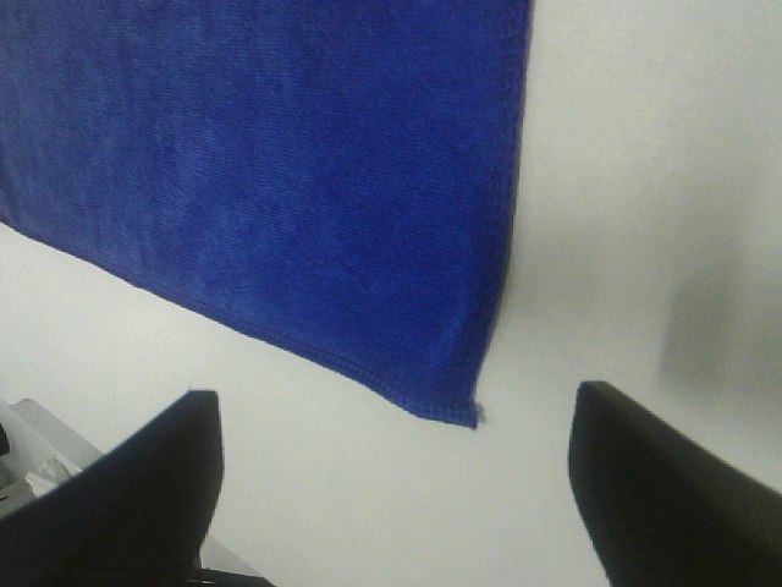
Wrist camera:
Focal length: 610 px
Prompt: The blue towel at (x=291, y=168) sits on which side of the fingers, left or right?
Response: Left, I think.

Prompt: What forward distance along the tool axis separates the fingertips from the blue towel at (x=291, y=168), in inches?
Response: Close to 2.5 inches.

